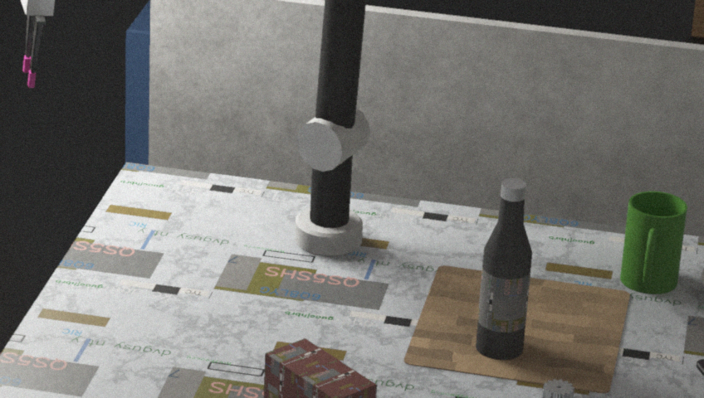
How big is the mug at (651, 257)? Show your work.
True size ≈ 13.8 cm
Opposite edges: (647, 294), (659, 191)
Apparent size = √((659 − 647)² + (294 − 191)²) = 104 px
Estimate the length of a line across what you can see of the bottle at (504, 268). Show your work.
True size ≈ 5.9 cm
Opposite edges: (482, 266), (530, 271)
Apparent size = √((530 − 482)² + (271 − 266)²) = 48 px
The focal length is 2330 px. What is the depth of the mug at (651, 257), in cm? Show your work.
Depth = focal length × true size ÷ apparent size = 2330 × 13.8 ÷ 104 = 309.2 cm
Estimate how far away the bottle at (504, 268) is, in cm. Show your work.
Depth = focal length × true size ÷ apparent size = 2330 × 5.9 ÷ 48 = 286.4 cm
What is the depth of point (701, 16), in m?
5.53
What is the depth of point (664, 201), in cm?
309.4
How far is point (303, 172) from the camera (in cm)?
349.4
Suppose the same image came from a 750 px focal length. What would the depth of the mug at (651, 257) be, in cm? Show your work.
Depth = focal length × true size ÷ apparent size = 750 × 13.8 ÷ 104 = 99.5 cm
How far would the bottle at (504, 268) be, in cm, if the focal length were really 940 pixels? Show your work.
Depth = focal length × true size ÷ apparent size = 940 × 5.9 ÷ 48 = 115.5 cm
